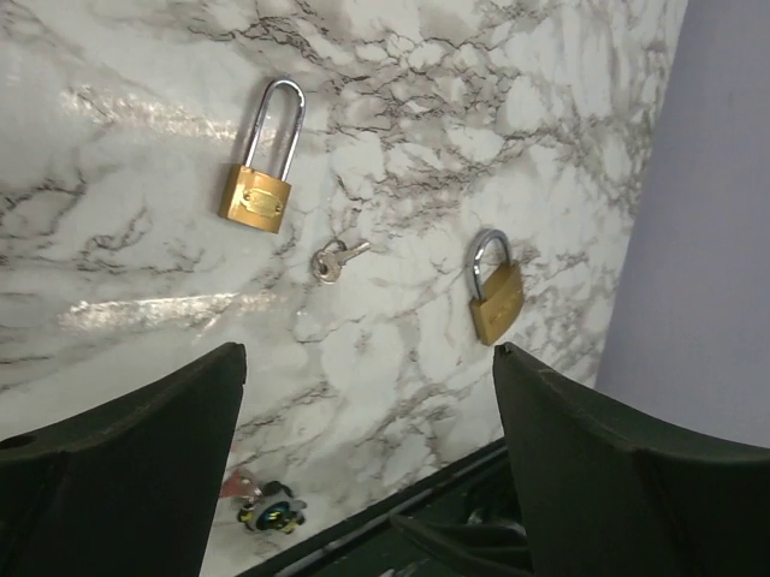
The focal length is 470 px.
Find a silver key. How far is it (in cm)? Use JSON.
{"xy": [327, 263], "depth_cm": 27.6}
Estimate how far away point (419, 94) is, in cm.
30.1
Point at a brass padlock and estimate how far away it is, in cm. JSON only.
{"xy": [255, 197], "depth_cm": 22.2}
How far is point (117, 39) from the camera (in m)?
0.18
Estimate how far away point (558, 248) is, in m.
0.52
